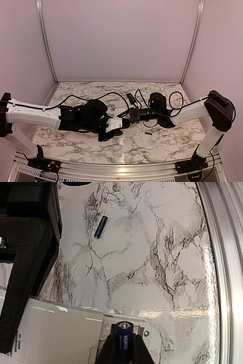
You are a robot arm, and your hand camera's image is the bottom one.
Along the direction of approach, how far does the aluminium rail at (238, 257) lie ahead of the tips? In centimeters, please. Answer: 13.3 cm.
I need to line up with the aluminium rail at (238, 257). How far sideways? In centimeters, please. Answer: Right by 17.7 cm.
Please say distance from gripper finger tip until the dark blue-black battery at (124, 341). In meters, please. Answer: 0.012 m.
